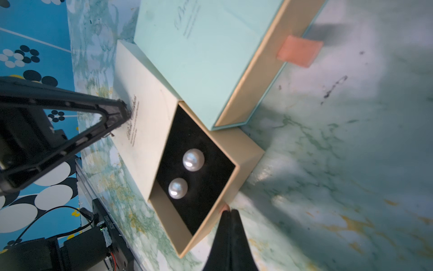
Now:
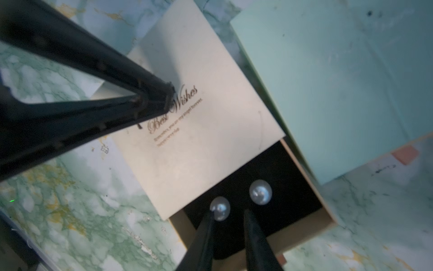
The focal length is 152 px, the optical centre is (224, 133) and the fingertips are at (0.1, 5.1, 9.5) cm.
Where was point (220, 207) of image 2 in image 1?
[176, 186]
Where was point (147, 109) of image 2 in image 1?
[108, 121]
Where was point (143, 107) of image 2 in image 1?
[105, 120]
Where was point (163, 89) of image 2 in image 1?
[114, 104]
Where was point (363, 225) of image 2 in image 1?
[340, 174]
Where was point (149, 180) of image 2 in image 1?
[134, 173]
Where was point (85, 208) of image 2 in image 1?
[141, 213]
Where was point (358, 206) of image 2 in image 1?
[322, 151]
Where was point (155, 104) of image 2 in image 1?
[113, 116]
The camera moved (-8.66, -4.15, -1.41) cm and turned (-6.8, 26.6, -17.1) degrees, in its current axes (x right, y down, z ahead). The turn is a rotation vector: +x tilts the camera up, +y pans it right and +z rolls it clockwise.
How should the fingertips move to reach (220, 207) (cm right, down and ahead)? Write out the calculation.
Same point in image 1: (176, 186)
Lens distortion: small
With the camera's turn undone = (176, 186) rotated by (6.8, -26.6, 17.1) degrees = (64, 147)
Disparity in x = 64 - 220 = -156 px
Pixels from centre = 64 - 224 = -160 px
Depth = (focal length * move right - pixels from centre * move ahead) / disparity = (152 * (-8.66) - (-160) * (-1.41)) / (-156) = (-1316.32 - 225.6) / (-156) = -1541.92 / (-156) = 9.9 cm
Right of the camera ~ -0.2 cm
Down from the camera ~ 4.6 cm
From the fingertips = (right, down, depth) - fingertips = (-0.2, 4.6, 9.9) - (0.1, 5.1, 9.5) = (-0.3, -0.5, 0.4) cm
Between the fingers? maybe
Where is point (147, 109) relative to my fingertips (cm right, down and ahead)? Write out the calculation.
Same point in image 1: (108, 121)
Lens distortion: small
With the camera's turn undone = (108, 121) rotated by (6.8, -26.6, 17.1) degrees = (-73, 5)
Disparity in x = -73 - 147 = -220 px
Pixels from centre = -73 - 224 = -297 px
Depth = (focal length * move right - pixels from centre * move ahead) / disparity = (152 * (-8.66) - (-297) * (-1.41)) / (-220) = (-1316.32 - 418.77) / (-220) = -1735.09 / (-220) = 7.9 cm
Right of the camera = (x - centre x) * depth / focal length = (147 - 224) * 7.9 / 152 = -4.0 cm
Down from the camera = (y - centre y) * depth / focal length = (109 - 133) * 7.9 / 152 = -1.2 cm
From the fingertips = (right, down, depth) - fingertips = (-4.0, -1.2, 7.9) - (0.1, 5.1, 9.5) = (-4.1, -6.3, -1.6) cm
Between the fingers? no
